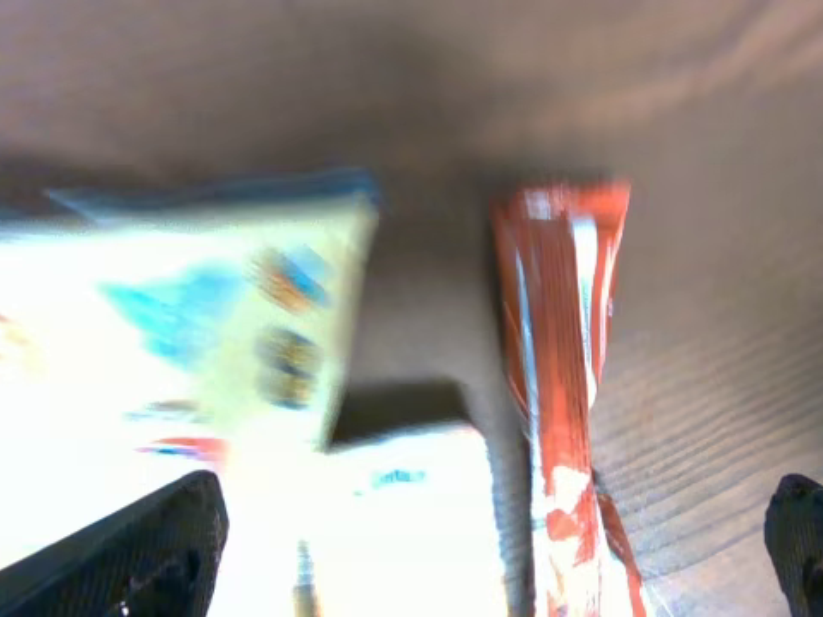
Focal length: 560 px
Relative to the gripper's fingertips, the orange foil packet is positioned 24 millimeters to the right, 13 millimeters up and 122 millimeters forward.
